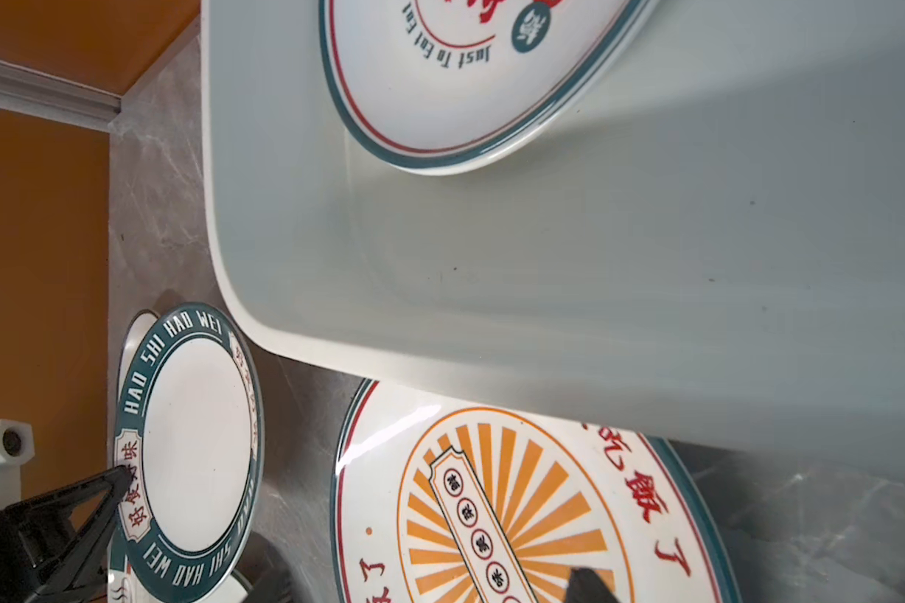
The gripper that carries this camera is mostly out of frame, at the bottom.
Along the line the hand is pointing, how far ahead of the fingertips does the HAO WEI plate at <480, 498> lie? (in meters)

0.106

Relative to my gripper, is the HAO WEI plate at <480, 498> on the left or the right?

right

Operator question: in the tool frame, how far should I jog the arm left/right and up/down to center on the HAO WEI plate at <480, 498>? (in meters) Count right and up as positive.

(0.026, -0.088)

